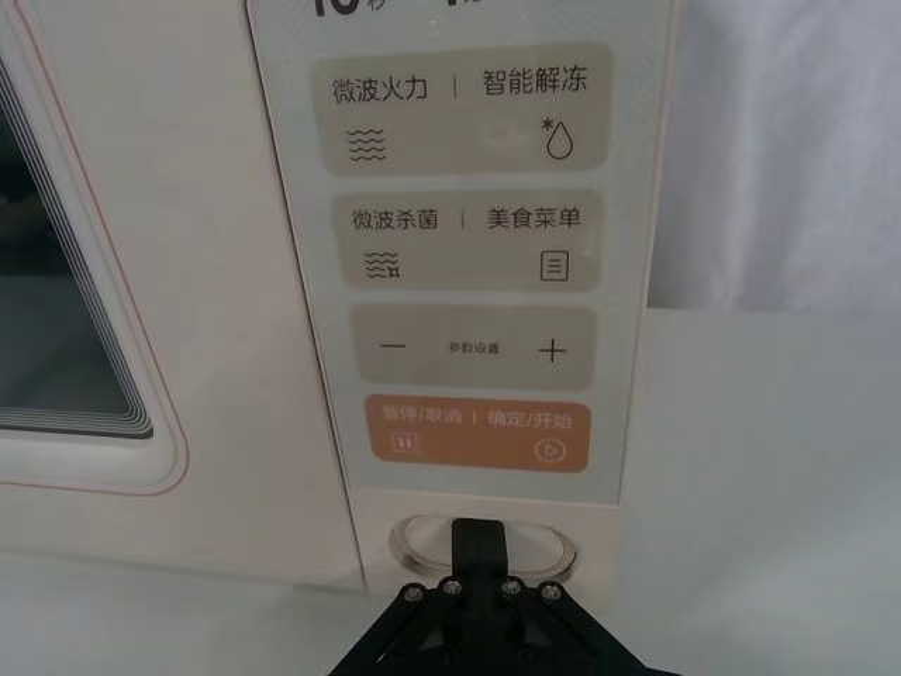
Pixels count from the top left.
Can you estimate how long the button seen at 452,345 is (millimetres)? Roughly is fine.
58 millimeters
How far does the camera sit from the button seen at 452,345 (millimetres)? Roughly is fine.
136 millimeters
